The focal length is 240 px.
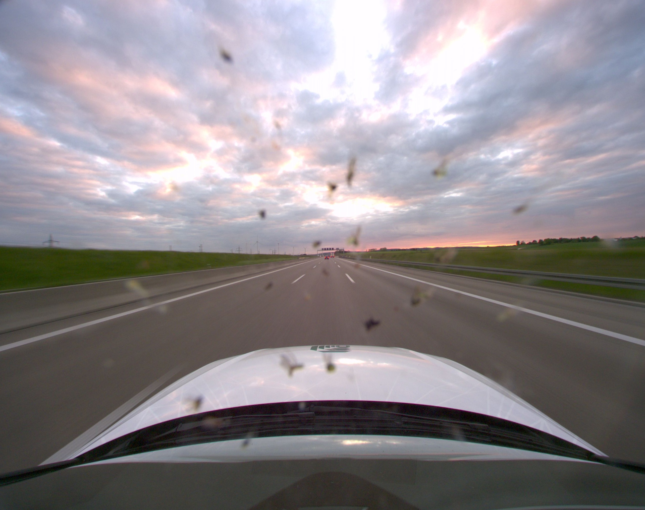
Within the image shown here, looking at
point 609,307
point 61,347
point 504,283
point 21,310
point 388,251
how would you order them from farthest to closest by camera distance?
point 388,251
point 504,283
point 609,307
point 21,310
point 61,347

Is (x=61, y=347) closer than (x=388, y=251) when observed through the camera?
Yes

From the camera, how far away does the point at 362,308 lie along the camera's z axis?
6.76 meters

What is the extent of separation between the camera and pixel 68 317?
629 centimetres

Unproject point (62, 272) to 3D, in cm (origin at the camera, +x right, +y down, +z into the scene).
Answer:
(-2867, 200, 2619)

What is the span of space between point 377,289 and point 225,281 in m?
9.58

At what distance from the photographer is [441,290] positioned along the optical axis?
9.98 meters

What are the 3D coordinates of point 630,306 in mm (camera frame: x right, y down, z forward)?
(8250, 1415, 6554)

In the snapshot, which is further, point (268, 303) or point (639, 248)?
point (639, 248)

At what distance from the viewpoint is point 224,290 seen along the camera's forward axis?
11.1m

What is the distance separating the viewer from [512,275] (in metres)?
12.4

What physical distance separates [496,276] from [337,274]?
1010 cm

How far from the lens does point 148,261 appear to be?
40902 millimetres

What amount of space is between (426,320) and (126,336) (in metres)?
6.22

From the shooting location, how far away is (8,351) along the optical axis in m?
4.08

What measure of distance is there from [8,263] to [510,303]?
3946cm

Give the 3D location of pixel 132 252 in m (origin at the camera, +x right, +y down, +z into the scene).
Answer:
(-32.58, -0.19, 40.42)

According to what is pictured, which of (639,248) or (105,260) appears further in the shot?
(105,260)

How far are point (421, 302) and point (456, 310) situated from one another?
124 cm

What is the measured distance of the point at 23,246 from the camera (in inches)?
1068

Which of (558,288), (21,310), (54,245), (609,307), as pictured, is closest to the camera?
(21,310)

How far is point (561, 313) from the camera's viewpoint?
19.5 ft

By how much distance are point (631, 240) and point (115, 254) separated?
5204 centimetres
